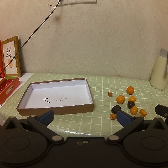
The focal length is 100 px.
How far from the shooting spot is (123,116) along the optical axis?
0.11 meters

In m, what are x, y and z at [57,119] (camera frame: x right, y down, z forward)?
(-0.104, 0.136, 0.345)

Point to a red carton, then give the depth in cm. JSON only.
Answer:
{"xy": [4, 90], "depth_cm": 41.8}

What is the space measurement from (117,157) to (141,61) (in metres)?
0.67

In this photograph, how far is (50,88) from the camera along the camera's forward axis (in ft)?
1.73

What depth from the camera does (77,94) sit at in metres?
0.47

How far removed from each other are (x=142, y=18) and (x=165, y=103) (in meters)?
0.53

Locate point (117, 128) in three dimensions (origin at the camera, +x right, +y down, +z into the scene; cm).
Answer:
(11.9, 15.9, 30.2)

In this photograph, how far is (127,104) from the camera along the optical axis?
38.5 cm

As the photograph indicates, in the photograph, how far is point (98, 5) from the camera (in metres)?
0.43

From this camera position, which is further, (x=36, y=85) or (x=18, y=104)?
(x=36, y=85)

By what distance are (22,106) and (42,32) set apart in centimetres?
50.2

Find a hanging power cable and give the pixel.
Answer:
(35, 30)

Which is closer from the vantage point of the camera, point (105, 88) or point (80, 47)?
point (105, 88)

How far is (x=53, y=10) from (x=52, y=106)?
1.770 ft

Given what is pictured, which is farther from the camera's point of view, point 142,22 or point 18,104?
point 142,22

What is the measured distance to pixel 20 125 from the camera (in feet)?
0.22

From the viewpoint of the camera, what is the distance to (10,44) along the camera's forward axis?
1.897 ft

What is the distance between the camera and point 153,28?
1.385 ft

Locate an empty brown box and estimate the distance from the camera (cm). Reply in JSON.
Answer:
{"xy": [57, 95], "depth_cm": 47.2}
